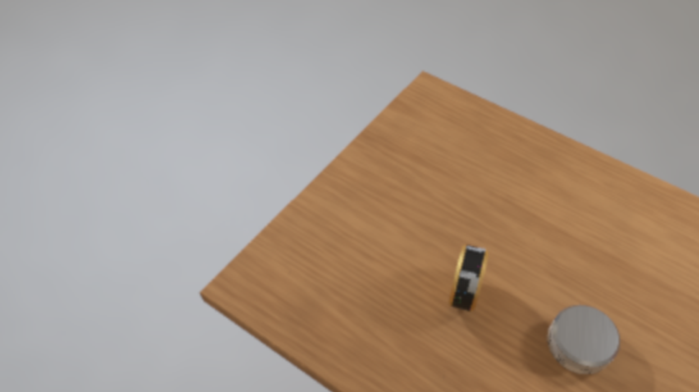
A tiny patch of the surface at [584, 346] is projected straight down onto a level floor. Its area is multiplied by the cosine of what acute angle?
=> Approx. 0°.
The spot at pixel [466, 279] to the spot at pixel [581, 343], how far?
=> Approx. 164 mm.
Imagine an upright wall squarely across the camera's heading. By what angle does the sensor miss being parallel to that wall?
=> Approx. 51°.
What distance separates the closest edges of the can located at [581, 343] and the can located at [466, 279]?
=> Approx. 101 mm.
